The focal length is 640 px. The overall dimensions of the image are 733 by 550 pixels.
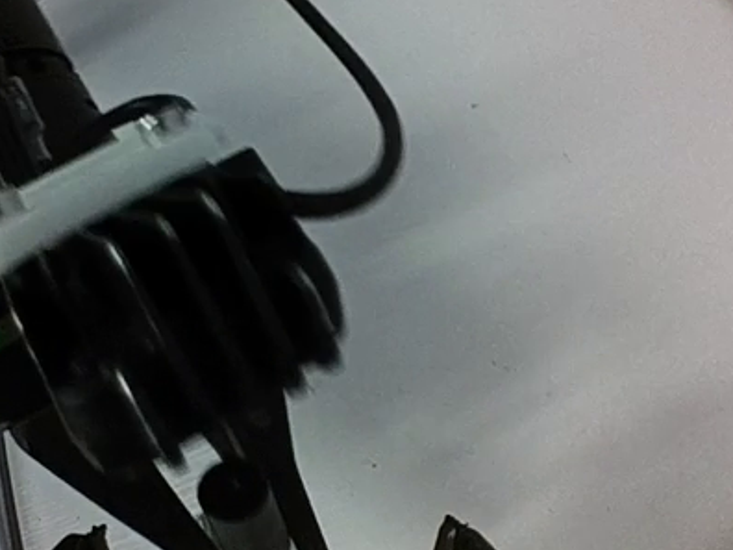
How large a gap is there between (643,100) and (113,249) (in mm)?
359

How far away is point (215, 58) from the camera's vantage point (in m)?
0.421

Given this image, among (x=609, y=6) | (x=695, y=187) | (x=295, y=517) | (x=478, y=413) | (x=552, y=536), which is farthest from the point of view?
(x=609, y=6)

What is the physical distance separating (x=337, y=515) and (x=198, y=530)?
0.149 meters

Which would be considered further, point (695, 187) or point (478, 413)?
point (695, 187)

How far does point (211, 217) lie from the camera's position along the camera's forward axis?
2.79 inches

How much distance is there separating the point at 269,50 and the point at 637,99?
0.802ft

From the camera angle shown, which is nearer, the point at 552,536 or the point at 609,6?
the point at 552,536

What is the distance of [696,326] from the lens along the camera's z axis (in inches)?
11.37

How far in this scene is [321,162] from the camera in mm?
366

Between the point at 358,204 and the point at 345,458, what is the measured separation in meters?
0.137

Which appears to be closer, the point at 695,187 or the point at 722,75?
the point at 695,187

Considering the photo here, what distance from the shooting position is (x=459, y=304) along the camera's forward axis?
315 mm

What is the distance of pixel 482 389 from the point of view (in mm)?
294

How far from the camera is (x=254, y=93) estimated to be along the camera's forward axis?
0.399 meters

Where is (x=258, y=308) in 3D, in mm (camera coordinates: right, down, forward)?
(-11, 3, 65)

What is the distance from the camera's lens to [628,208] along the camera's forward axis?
32.3cm

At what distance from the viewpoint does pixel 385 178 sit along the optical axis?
35.4cm

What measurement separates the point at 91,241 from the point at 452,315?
257 mm

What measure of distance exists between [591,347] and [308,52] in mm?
260

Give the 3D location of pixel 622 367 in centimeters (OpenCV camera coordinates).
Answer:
(12.3, 4.4, 28.7)

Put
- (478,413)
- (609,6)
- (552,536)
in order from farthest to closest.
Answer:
(609,6) → (478,413) → (552,536)

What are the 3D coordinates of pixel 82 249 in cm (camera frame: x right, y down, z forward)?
(-3.2, -0.3, 6.8)
